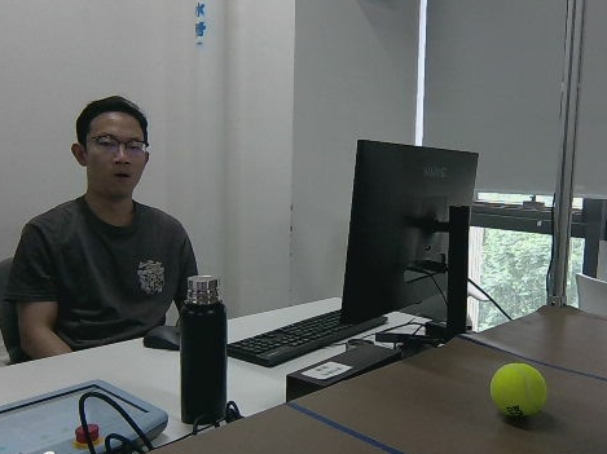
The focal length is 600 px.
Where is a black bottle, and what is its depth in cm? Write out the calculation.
Position in the image: (203, 357)
Edge pixels: (203, 276), (203, 423)
Apparent size = 423 - 276 = 147 px
Actual size ≈ 22.8 cm
Distance = focal length * actual size / apparent size = 600 * 22.8 / 147 = 93.1 cm
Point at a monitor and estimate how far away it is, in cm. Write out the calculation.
Position in the image: (408, 186)
Edge pixels: (402, 309), (417, 147)
Apparent size = sqrt((417 - 402)^2 + (309 - 147)^2) = 163 px
Actual size ≈ 31.5 cm
Distance = focal length * actual size / apparent size = 600 * 31.5 / 163 = 116.0 cm
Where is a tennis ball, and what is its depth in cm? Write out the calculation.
Position in the image: (517, 386)
Edge pixels: (491, 389), (545, 389)
Apparent size = 545 - 491 = 54 px
Actual size ≈ 6.6 cm
Distance = focal length * actual size / apparent size = 600 * 6.6 / 54 = 73.3 cm
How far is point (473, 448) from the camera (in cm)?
66.9
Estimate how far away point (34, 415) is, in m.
0.873
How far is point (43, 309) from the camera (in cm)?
149.2
